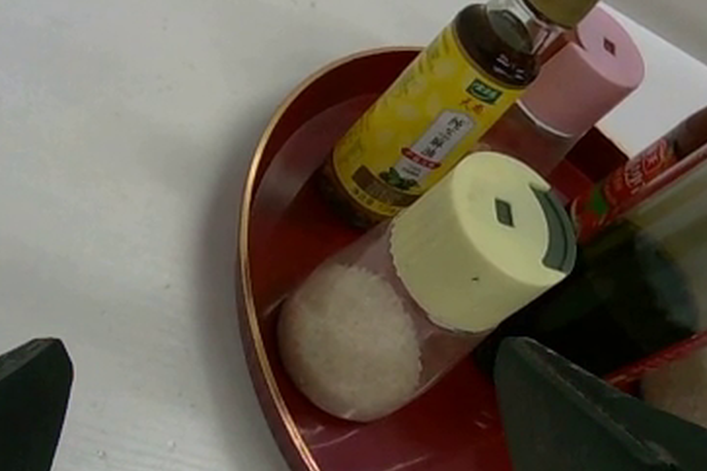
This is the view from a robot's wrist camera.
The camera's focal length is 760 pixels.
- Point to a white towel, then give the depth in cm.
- white towel not found
